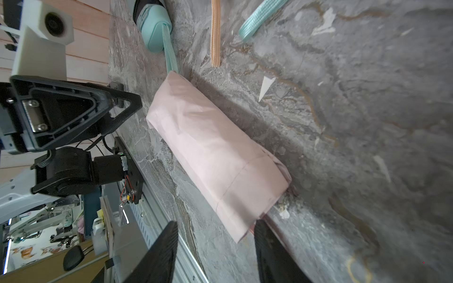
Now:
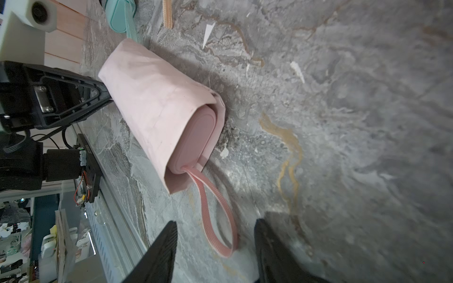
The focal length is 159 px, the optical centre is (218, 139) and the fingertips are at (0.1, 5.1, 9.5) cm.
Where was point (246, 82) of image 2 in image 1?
[314, 156]
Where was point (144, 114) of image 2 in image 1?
[210, 176]
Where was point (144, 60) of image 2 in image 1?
[198, 110]
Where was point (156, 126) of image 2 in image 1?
[227, 196]
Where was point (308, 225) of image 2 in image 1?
out of view
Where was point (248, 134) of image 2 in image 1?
[313, 207]
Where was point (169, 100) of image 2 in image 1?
[239, 175]
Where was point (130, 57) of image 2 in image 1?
[183, 105]
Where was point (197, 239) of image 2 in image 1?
[252, 276]
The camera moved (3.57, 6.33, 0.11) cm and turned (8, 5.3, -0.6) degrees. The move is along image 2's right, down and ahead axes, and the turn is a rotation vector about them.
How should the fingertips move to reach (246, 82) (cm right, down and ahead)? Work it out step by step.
Match in image 1: (314, 156)
Lens distortion: small
With the camera's turn undone = (314, 156) rotated by (-8, -5.3, 0.6) degrees = (297, 178)
Shift in y = 178 - 82 = 96 px
Pixels from centre = 178 - 139 = 39 px
Depth = (focal length * move down - pixels from centre * move ahead) / shift = (159 * 6.33 - 39 * 0.11) / 96 = (1006.47 - 4.29) / 96 = 1002.18 / 96 = 10.4 cm
Right of the camera ~ 1.8 cm
Down from the camera ~ -3.5 cm
Offset = (right, down, depth) - fingertips = (1.8, -3.5, 10.4) - (0.1, 5.1, 9.5) = (1.7, -8.6, 0.9) cm
Between the fingers? no
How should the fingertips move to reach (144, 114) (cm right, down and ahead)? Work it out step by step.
Match in image 1: (210, 176)
Lens distortion: small
With the camera's turn undone = (210, 176) rotated by (-8, -5.3, 0.6) degrees = (194, 201)
Shift in y = 201 - 114 = 87 px
Pixels from centre = 201 - 139 = 62 px
Depth = (focal length * move down - pixels from centre * move ahead) / shift = (159 * 6.33 - 62 * 0.11) / 87 = (1006.47 - 6.82) / 87 = 999.65 / 87 = 11.5 cm
Right of the camera = (x - centre x) * depth / focal length = (144 - 218) * 11.5 / 159 = -5.4 cm
Down from the camera = (y - centre y) * depth / focal length = (114 - 139) * 11.5 / 159 = -1.8 cm
Offset = (right, down, depth) - fingertips = (-5.4, -1.8, 11.5) - (0.1, 5.1, 9.5) = (-5.5, -6.9, 2.0) cm
Between the fingers? no
